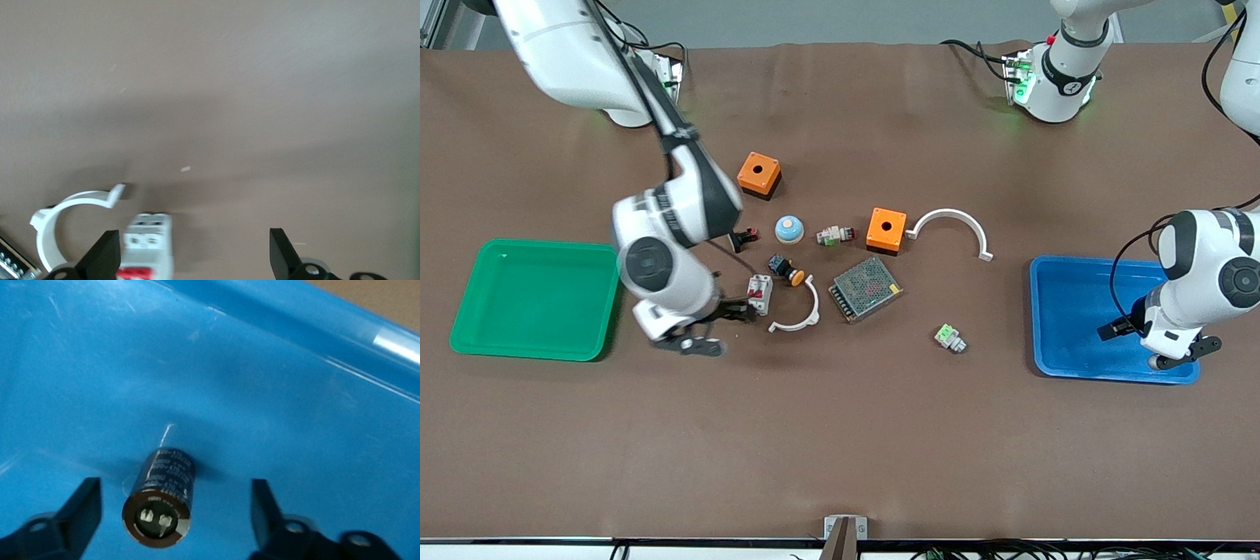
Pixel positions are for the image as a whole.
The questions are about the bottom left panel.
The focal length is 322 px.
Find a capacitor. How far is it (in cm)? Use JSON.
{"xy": [161, 503], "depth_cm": 13.8}
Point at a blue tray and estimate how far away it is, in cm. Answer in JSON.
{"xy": [293, 385], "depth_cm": 16.6}
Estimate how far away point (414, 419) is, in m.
0.167
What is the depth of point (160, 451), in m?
0.175
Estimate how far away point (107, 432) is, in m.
0.177
